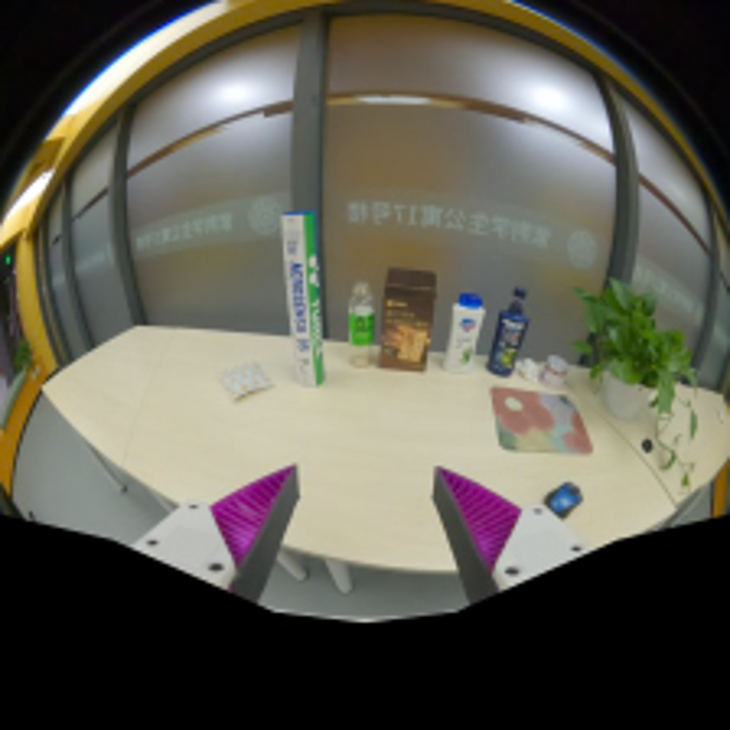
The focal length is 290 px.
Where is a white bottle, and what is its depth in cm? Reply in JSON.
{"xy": [467, 330], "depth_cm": 64.6}
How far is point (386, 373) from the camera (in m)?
0.717
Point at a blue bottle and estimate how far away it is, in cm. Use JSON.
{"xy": [510, 330], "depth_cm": 62.9}
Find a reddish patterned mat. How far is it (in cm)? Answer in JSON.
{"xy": [539, 418], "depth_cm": 56.4}
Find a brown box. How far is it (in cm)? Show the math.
Position in the image: (408, 317)
Edge pixels: (384, 317), (432, 322)
Size in the image = √((432 − 384)² + (322 − 317)²) = 48 px
Physical size ≈ 11.3 cm
Distance from the camera = focal length × physical size ÷ size in the image = 290 × 11.3 ÷ 48 = 68.3 cm
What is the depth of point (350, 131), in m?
0.584
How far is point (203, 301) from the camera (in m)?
0.952
